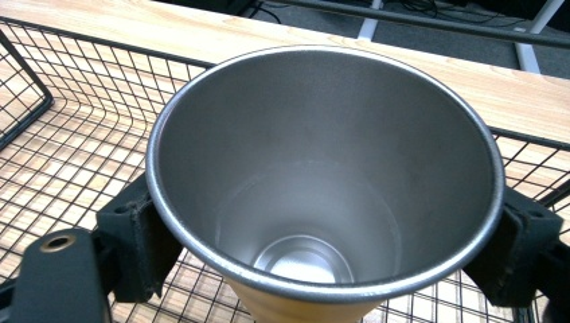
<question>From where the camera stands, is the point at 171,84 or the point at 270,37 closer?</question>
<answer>The point at 171,84.</answer>
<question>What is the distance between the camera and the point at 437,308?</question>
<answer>Roughly 15.8cm.</answer>
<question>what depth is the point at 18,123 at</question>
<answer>Roughly 22.7cm.</answer>
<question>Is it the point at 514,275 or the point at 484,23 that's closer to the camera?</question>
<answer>The point at 514,275.</answer>
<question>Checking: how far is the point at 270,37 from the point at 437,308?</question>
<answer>Roughly 28.0cm.</answer>
